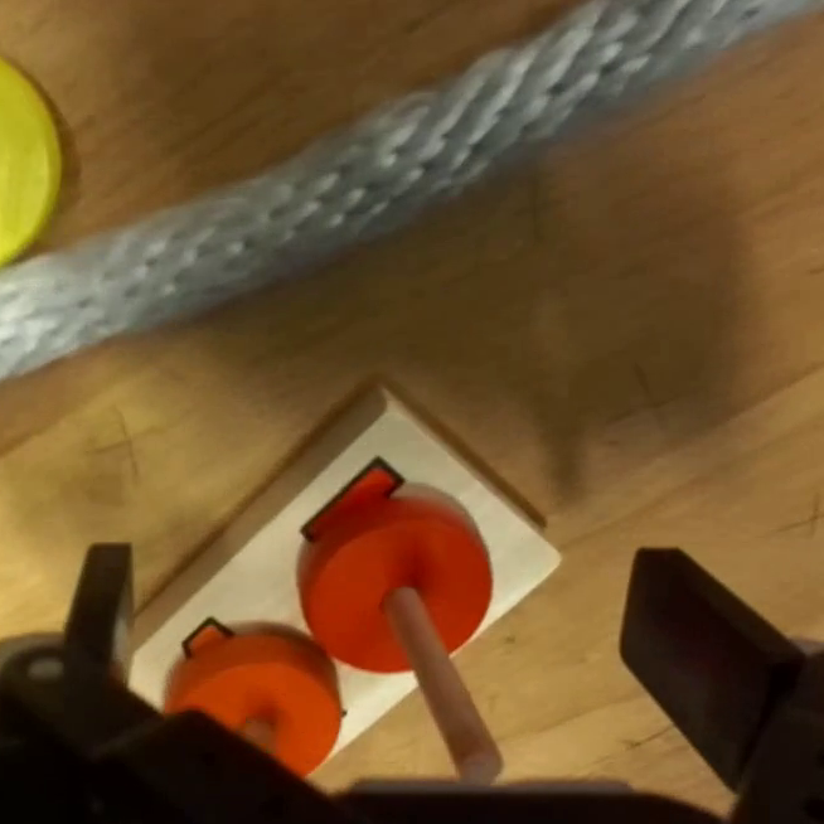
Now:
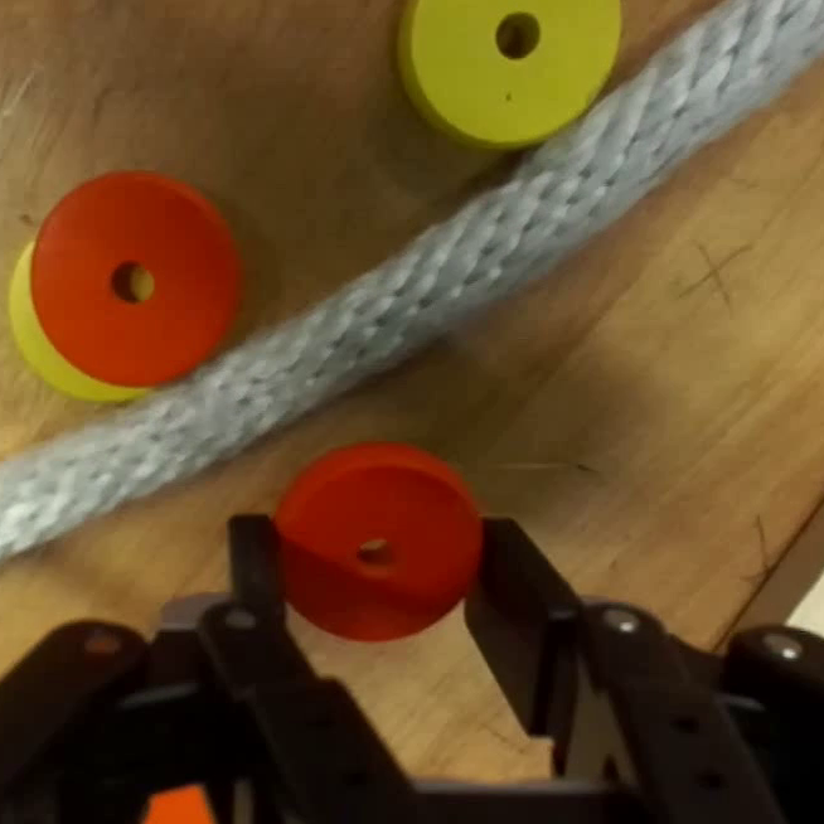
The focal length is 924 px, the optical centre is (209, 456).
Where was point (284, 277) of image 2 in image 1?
out of view
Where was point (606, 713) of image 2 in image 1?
on the gripper
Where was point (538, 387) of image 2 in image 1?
out of view
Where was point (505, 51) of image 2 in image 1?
out of view
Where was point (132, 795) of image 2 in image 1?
on the gripper
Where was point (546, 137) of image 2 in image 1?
out of view
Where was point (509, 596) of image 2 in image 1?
on the gripper
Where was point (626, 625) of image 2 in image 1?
on the gripper
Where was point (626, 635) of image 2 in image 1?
on the gripper
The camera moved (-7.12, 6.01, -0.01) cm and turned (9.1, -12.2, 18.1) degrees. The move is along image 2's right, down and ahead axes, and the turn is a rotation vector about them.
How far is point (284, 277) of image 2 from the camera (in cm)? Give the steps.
Match in image 1: out of view, so can't triangulate
Depth ≈ 17.8 cm
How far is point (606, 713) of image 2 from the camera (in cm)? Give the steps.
Match in image 1: it moves with the camera, so can't triangulate
Depth ≈ 10.2 cm
